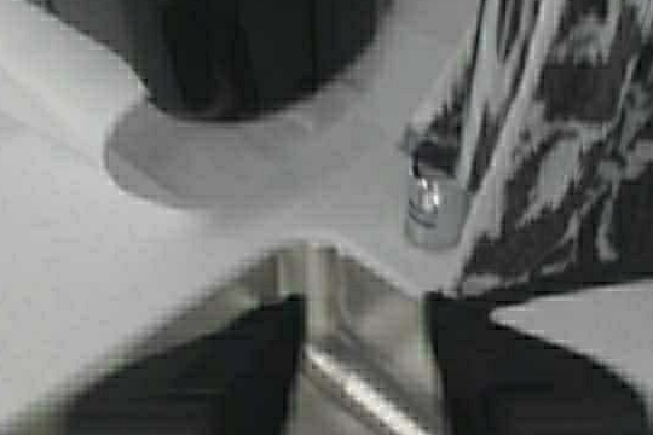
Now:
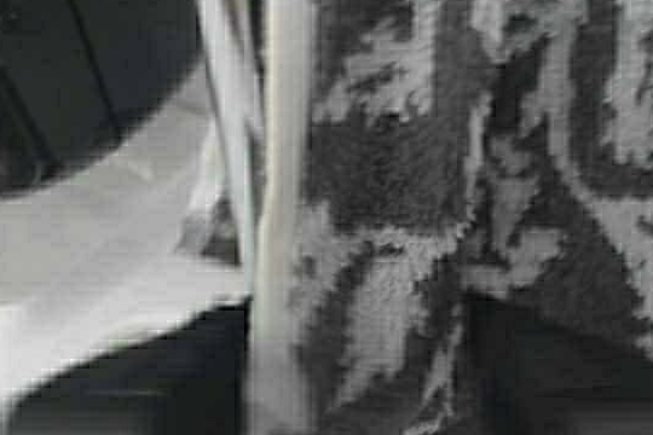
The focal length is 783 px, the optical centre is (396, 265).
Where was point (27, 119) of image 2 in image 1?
[276, 60]
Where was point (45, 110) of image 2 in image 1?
[287, 56]
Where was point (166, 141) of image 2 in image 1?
[339, 95]
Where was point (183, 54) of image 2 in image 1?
[371, 29]
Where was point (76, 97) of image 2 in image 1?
[305, 49]
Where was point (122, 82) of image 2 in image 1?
[332, 43]
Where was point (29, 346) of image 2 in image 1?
[226, 234]
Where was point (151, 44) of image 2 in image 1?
[354, 18]
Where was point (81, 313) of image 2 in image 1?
[264, 215]
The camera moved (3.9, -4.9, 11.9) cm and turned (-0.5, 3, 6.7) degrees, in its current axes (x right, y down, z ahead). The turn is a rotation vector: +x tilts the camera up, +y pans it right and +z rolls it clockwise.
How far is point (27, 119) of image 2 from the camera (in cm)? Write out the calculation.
Match in image 1: (276, 60)
Lens distortion: small
Without the rotation = (276, 60) rotated by (0.5, -3, -6.7) degrees = (210, 69)
Shift in x = 210 - 27 = 183 px
Pixels from centre = 210 - 396 = -186 px
Depth = (focal length × move right - pixels from centre × move ahead) / shift = (783 × 3.9 - (-186) × 11.9) / 183 = (3053.7 - (-2213.4)) / 183 = 5267.1 / 183 = 28.8 cm
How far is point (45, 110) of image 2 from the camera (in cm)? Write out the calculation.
Match in image 1: (287, 56)
Lens distortion: small
Without the rotation = (287, 56) rotated by (0.5, -3, -6.7) degrees = (220, 63)
Shift in x = 220 - 45 = 175 px
Pixels from centre = 220 - 396 = -176 px
Depth = (focal length × move right - pixels from centre × move ahead) / shift = (783 × 3.9 - (-176) × 11.9) / 175 = (3053.7 - (-2094.4)) / 175 = 5148.1 / 175 = 29.4 cm
